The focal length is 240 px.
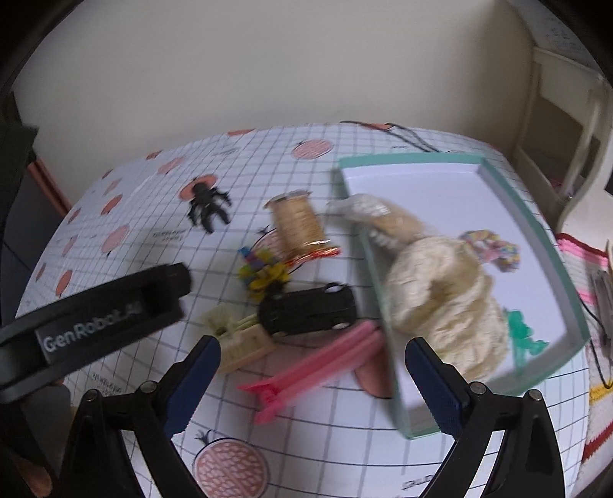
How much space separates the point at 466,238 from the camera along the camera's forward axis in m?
0.204

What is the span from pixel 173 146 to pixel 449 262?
70.8cm

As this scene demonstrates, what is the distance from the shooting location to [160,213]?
31.4 centimetres

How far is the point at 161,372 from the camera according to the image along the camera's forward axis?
6.83 inches

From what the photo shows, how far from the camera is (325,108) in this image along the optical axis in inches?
16.25

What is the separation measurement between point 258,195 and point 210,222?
74 mm

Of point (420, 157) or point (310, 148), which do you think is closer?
point (420, 157)

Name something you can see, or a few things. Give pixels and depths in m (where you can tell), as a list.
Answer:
- pastel braided tie (494, 249)
- teal-rimmed white tray (511, 207)
- black toy car (310, 312): 0.167 m
- green clip (525, 333)
- wrapped biscuit pack (299, 222): 0.220 m
- cream plastic block (238, 341): 0.144 m

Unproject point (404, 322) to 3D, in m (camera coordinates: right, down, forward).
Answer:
(0.067, 0.037, 0.155)

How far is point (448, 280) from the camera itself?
15.5 cm

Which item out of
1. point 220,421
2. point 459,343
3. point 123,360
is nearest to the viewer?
point 459,343

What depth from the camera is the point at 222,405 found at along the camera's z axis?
15.6 cm

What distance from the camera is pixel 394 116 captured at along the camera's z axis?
15.59 inches

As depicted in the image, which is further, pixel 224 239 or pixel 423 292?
pixel 224 239

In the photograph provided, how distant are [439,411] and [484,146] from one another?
0.501m

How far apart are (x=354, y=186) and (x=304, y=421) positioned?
0.838 ft

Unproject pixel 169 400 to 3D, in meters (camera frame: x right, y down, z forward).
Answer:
(-0.048, 0.044, 0.060)

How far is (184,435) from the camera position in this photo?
5.51 inches
